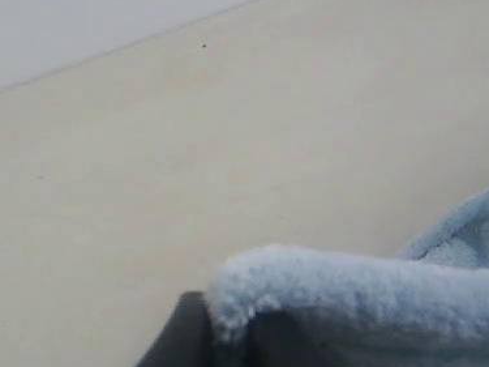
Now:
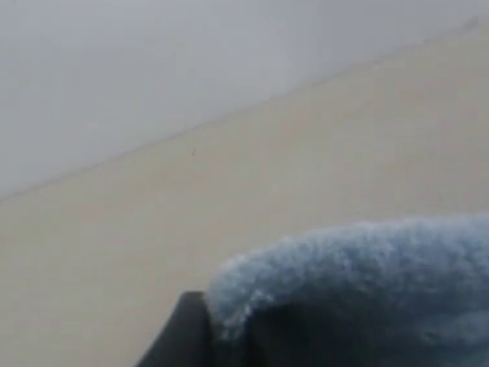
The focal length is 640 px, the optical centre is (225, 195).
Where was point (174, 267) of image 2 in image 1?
[176, 180]
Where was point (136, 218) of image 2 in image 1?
[137, 120]
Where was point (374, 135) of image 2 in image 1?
[434, 23]
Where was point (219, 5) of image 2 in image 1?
out of view
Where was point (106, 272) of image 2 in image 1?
[98, 183]
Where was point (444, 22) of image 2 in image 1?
out of view
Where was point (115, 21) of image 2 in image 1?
out of view
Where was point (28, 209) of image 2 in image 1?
[17, 105]
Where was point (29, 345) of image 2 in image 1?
[5, 264]
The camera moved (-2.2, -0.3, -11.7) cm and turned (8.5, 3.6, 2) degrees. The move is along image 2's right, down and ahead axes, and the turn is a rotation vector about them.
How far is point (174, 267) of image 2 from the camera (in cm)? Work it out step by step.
Same point in image 1: (176, 180)
Lens distortion: small
Without the rotation = (176, 180) rotated by (-8.5, -3.6, -2) degrees = (136, 278)
Shift in x = 136 - 174 = -38 px
Pixels from centre = 136 - 225 = -89 px
Depth = (focal length * move right - pixels from centre * move ahead) / shift = (640 * (-2.2) - (-89) * (-11.7)) / (-38) = (-1408 - 1041.3) / (-38) = -2449.3 / (-38) = 64.5 cm
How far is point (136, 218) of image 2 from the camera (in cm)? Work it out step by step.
Same point in image 1: (137, 120)
Lens distortion: small
Without the rotation = (137, 120) rotated by (-8.5, -3.6, -2) degrees = (95, 219)
Shift in x = 95 - 136 = -41 px
Pixels from centre = 95 - 225 = -130 px
Depth = (focal length * move right - pixels from centre * move ahead) / shift = (640 * (-2.2) - (-130) * (-11.7)) / (-41) = (-1408 - 1521) / (-41) = -2929 / (-41) = 71.4 cm
